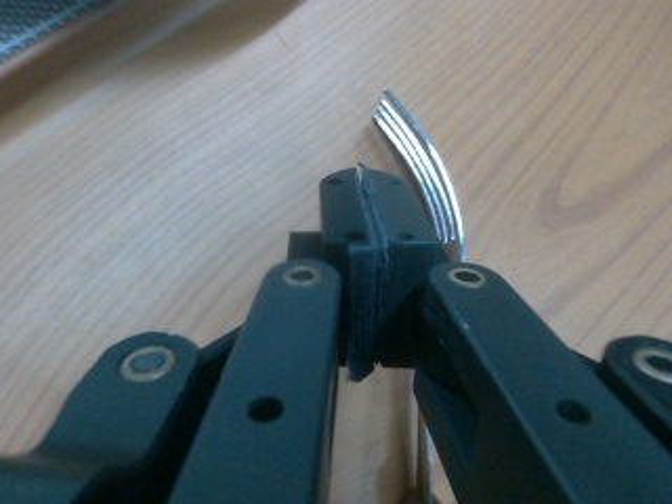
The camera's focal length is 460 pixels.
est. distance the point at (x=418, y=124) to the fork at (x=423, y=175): 0.016 meters
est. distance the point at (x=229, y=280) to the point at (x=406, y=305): 0.050 meters
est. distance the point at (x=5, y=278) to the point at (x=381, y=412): 0.097 meters
